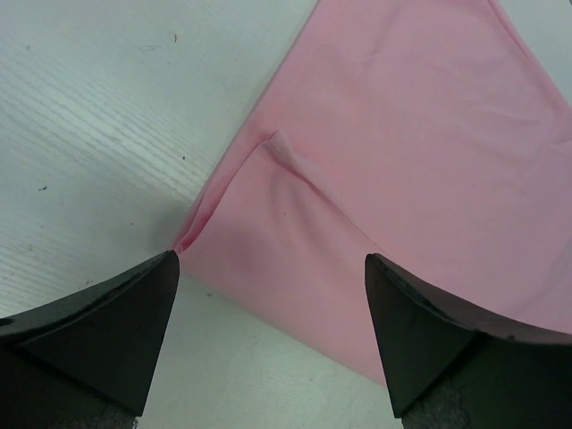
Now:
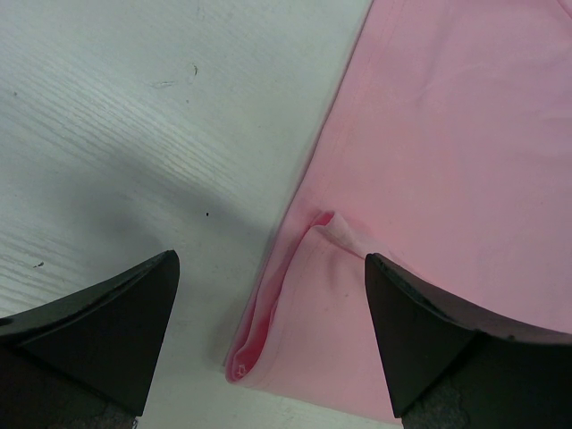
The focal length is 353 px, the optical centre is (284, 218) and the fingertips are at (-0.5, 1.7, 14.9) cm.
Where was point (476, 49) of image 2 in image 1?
[418, 38]
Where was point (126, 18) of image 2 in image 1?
out of view
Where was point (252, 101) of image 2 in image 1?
[221, 66]
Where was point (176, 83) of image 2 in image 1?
[159, 47]
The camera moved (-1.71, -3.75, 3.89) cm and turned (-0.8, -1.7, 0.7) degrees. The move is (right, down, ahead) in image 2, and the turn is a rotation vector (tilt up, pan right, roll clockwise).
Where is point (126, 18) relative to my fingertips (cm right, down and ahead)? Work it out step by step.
Same point in image 1: out of view, so can't triangulate
Depth ≈ 15.0 cm
Right of the camera = (x − centre x) × depth ÷ focal length = (126 − 284) × 15.0 ÷ 353 = -6.7 cm
Down from the camera = (y − centre y) × depth ÷ focal length = (18 − 218) × 15.0 ÷ 353 = -8.5 cm
Offset = (right, down, depth) − fingertips = (-6.7, -8.5, 15.0) − (-0.5, 1.7, 14.9) = (-6.2, -10.2, 0.1) cm
Between the fingers? no
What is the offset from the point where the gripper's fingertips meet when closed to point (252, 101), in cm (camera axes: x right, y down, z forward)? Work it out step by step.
Same point in image 1: (221, 66)
Lens distortion: small
With the camera's turn undone = (221, 66) rotated by (0.8, 1.7, -0.7) degrees = (230, 62)
Shift in y = 62 − 101 = -39 px
Pixels from centre = 62 − 218 = -156 px
Depth = (focal length × move down − pixels from centre × move ahead) ÷ shift = (353 × (-3.75) − (-156) × 3.89) ÷ (-39) = (-1323.75 − (-606.84)) ÷ (-39) = -716.91 ÷ (-39) = 18.4 cm
Right of the camera = (x − centre x) × depth ÷ focal length = (252 − 284) × 18.4 ÷ 353 = -1.7 cm
Down from the camera = (y − centre y) × depth ÷ focal length = (101 − 218) × 18.4 ÷ 353 = -6.1 cm
Offset = (right, down, depth) − fingertips = (-1.7, -6.1, 18.4) − (-0.5, 1.7, 14.9) = (-1.2, -7.8, 3.5) cm
Between the fingers? no
